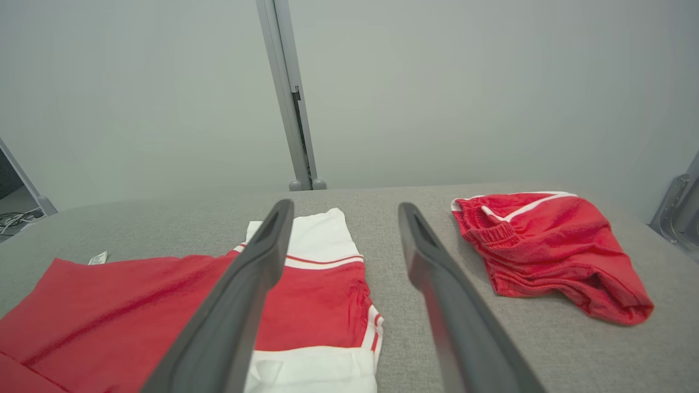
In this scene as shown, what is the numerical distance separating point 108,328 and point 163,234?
0.173 metres

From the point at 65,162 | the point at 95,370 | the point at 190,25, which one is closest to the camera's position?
the point at 95,370

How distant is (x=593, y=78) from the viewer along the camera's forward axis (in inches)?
23.26

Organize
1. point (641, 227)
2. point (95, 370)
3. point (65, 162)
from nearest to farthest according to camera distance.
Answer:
point (95, 370) → point (641, 227) → point (65, 162)

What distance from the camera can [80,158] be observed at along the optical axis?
2.745ft

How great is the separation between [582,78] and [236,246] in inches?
31.31

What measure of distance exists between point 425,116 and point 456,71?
0.394 feet

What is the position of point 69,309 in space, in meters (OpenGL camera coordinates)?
(-0.297, -0.122, -0.271)

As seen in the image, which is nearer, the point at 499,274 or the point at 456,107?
the point at 499,274

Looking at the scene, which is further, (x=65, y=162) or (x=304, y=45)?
(x=65, y=162)

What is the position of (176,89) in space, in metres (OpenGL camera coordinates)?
(-0.452, 0.278, -0.696)

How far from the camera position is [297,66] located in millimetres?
643

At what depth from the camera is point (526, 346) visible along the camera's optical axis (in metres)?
0.215

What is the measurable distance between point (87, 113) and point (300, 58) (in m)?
0.664

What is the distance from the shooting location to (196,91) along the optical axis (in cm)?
69.5

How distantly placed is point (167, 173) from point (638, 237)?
3.512 ft

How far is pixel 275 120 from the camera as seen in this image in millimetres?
718

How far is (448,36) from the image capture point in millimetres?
580

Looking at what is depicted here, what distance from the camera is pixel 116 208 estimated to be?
0.521 meters

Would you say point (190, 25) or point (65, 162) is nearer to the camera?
point (190, 25)

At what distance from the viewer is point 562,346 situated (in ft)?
0.700

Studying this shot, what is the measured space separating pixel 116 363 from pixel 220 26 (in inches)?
26.30

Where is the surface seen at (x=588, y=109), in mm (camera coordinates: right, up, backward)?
(575, 205, -625)
